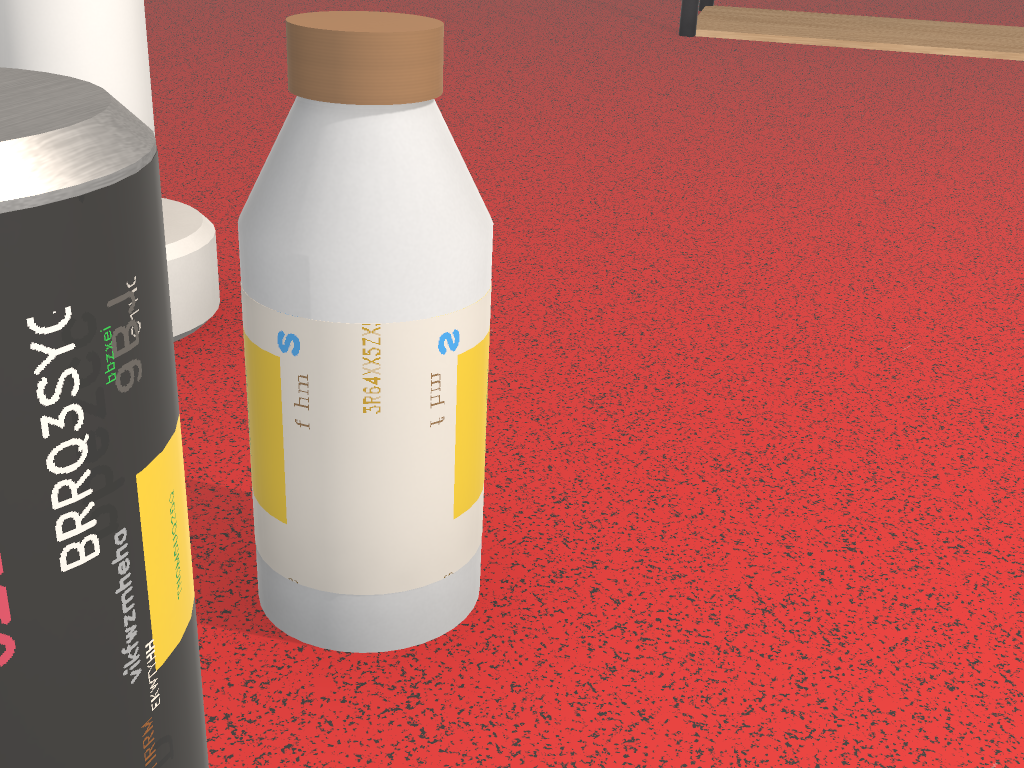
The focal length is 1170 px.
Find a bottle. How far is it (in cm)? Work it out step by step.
Position in the image: (366, 343)
Endpoints: (365, 11), (365, 652)
Size in the image = 652 − 11 = 641 px
True size ≈ 13.3 cm
Depth = focal length × true size / size in the image = 1170 × 13.3 / 641 = 24.3 cm
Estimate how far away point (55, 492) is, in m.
0.112
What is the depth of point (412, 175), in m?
0.220
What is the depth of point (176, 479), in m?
0.132
